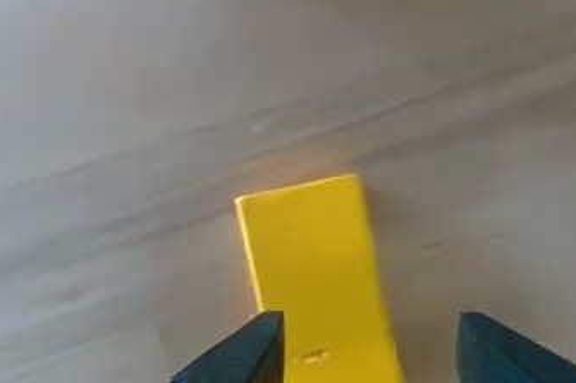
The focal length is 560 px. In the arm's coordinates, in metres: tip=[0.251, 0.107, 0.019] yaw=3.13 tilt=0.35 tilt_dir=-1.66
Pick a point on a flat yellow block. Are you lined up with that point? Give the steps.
Flat yellow block: pixel (318, 308)
Going straight down, the gripper lands at: (370, 325)
Gap right in the image: about -0.012 m
Gap up in the image: about 0.004 m
Image right, in the arm's axes = (cos(yaw), sin(yaw)) = (cos(3.13), sin(3.13)) = (-1.000, 0.012)
Image up, in the arm's axes = (-sin(yaw), cos(yaw)) = (-0.012, -1.000)
Move = gap right * image right + gap up * image up = -0.012 * (-1.000, 0.012) + 0.004 * (-0.012, -1.000) = (0.012, -0.004) m
New position = tip + move = (0.251, 0.107) + (0.012, -0.004) = (0.263, 0.103) m
Length of the move = sqrt(0.012^2 + (-0.004)^2) = 0.013 m
Lined up (within 0.02 m)? 0.013 < 0.02, so yes
